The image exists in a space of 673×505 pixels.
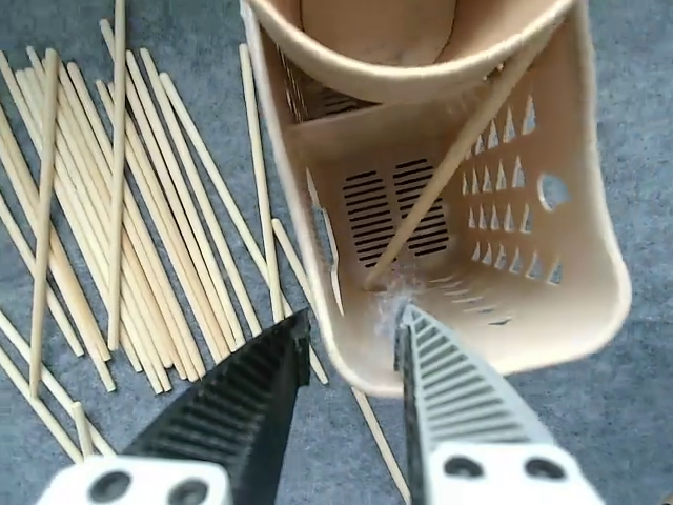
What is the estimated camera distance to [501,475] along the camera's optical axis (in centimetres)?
7.3

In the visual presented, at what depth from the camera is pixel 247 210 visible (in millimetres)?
269

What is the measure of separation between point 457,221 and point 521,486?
0.636 ft

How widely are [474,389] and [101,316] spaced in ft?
0.80

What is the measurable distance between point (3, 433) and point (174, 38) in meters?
0.25

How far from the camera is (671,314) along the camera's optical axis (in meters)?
0.27

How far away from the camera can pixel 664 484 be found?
11.04 inches

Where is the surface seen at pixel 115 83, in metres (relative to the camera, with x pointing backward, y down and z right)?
(-0.256, -0.091, -0.119)

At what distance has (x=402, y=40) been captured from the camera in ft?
0.85

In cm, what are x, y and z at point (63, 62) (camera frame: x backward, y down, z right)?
(-26.2, -10.4, -15.0)

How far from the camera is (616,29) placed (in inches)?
10.12

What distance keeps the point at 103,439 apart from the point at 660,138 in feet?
1.19

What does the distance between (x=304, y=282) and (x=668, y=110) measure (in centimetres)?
22.2

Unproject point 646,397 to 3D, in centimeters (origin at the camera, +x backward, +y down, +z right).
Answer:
(-27.8, 8.4, 18.1)

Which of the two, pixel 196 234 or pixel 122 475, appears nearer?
pixel 122 475

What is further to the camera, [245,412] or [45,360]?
[45,360]

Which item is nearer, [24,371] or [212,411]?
[212,411]

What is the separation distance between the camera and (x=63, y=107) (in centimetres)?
26.0

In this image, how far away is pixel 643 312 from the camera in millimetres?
272

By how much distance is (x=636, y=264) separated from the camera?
0.883 feet
